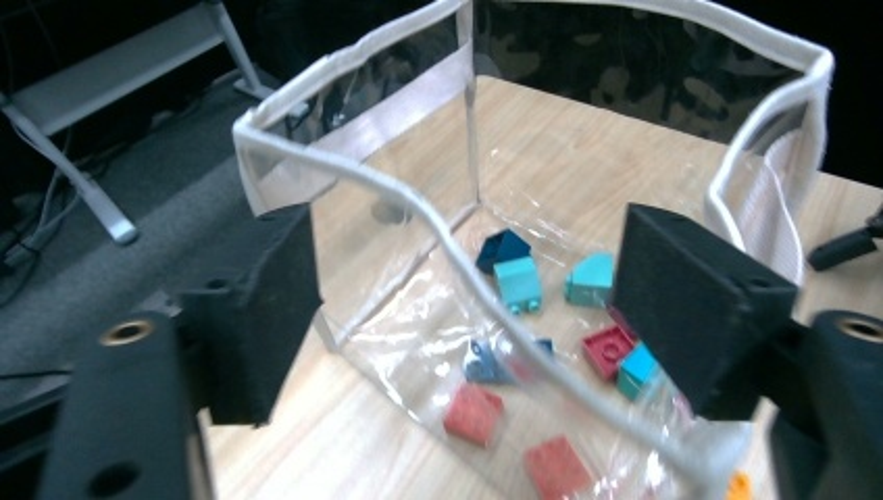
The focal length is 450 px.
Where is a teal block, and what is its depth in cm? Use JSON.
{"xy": [519, 286], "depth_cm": 35.4}
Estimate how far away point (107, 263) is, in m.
1.453
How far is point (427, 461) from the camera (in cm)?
30.5
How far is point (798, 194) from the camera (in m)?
0.214
